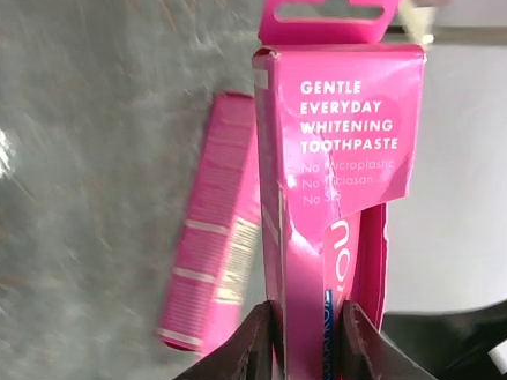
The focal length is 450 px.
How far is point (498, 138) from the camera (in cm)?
68.0
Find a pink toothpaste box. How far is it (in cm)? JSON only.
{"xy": [220, 235], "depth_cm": 27.0}
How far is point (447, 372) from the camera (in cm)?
31.9
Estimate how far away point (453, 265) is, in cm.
74.9
